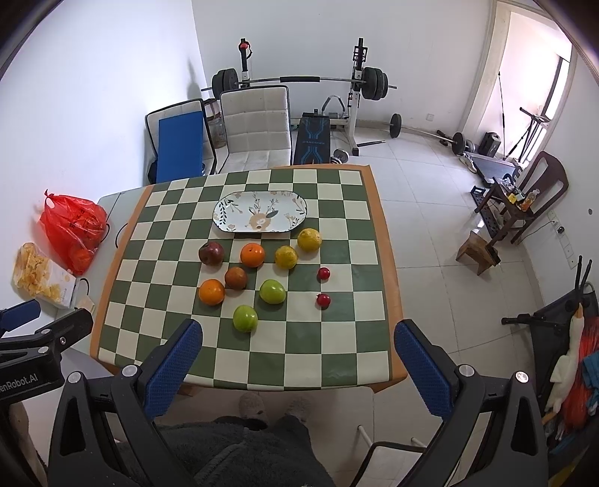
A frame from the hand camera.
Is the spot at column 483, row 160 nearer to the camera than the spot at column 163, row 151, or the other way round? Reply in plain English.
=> Comparing how far the spot at column 163, row 151 and the spot at column 483, row 160 are from the camera, the nearer is the spot at column 163, row 151.
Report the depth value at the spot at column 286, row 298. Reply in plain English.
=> Along the camera's viewing axis, the spot at column 286, row 298 is 55 cm out.
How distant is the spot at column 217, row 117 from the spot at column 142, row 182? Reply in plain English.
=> The spot at column 142, row 182 and the spot at column 217, row 117 are 118 cm apart.
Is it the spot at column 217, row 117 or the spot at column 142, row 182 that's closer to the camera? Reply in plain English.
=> The nearer to the camera, of the spot at column 217, row 117 and the spot at column 142, row 182, is the spot at column 142, row 182.
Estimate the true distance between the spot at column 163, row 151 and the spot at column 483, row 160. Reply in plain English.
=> The distance of the spot at column 163, row 151 from the spot at column 483, row 160 is about 329 cm.
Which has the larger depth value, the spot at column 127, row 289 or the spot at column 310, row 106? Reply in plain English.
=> Looking at the spot at column 127, row 289 and the spot at column 310, row 106, the one further back is the spot at column 310, row 106.
